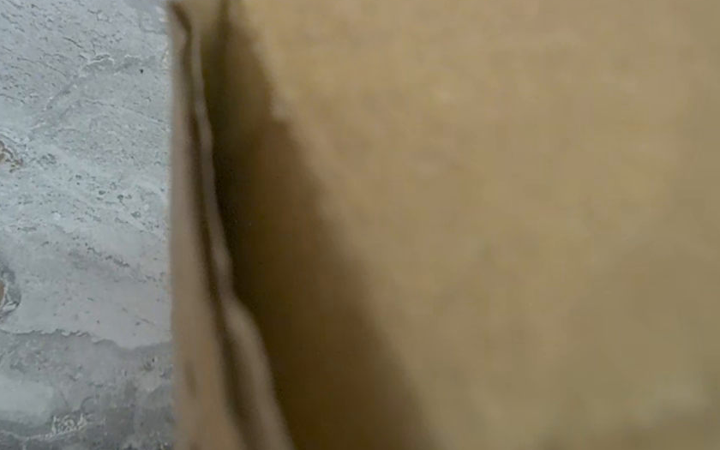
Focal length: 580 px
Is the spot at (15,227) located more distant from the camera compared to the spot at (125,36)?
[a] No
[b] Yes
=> [a]
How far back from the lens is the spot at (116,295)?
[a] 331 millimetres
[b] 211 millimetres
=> [b]
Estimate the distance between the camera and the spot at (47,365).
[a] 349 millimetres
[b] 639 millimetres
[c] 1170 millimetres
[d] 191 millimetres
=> [d]
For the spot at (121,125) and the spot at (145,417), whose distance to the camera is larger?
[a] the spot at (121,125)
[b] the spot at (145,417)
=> [a]
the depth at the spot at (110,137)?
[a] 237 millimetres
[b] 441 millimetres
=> [a]
